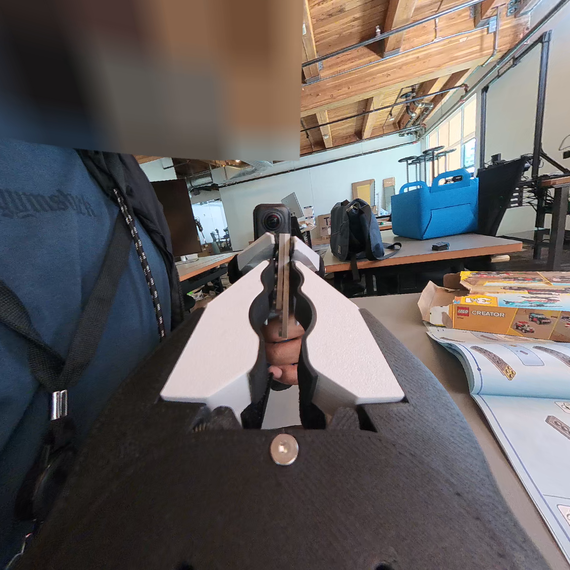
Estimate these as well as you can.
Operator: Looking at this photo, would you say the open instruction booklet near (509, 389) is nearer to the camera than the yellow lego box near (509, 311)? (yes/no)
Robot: yes
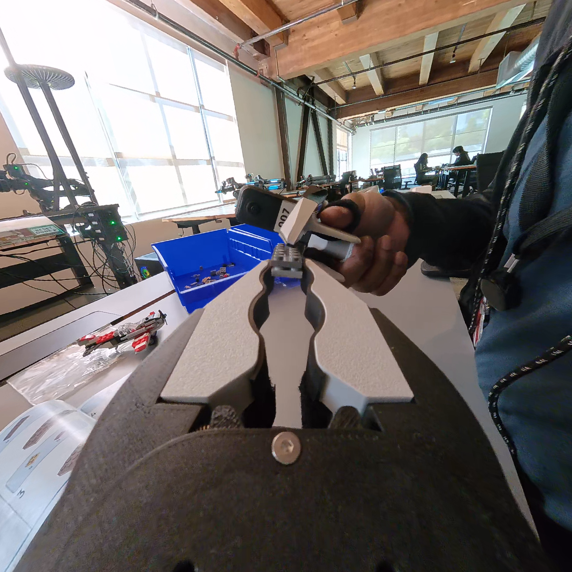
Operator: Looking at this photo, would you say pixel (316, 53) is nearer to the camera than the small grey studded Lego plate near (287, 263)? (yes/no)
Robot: no
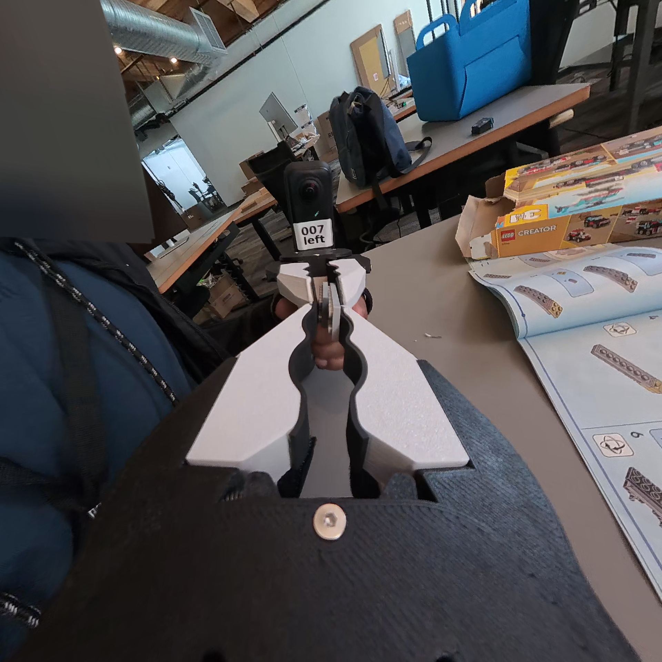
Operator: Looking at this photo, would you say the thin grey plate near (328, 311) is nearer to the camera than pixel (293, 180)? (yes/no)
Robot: yes
